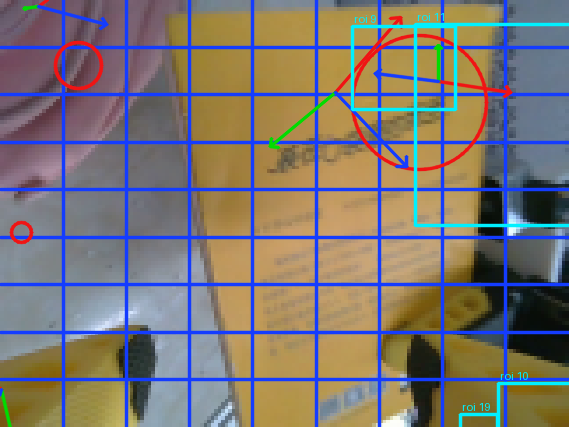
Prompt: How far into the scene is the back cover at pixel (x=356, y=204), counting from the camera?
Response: 14.9 cm

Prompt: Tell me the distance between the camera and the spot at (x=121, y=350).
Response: 7.7 cm

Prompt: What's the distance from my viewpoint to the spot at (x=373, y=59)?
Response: 13.2 cm

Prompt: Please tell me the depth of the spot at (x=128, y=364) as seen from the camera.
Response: 8.1 cm

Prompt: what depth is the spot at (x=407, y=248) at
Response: 16.7 cm

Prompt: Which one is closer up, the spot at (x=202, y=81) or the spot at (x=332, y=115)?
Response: the spot at (x=202, y=81)

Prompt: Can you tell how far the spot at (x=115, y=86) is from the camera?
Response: 15.5 cm

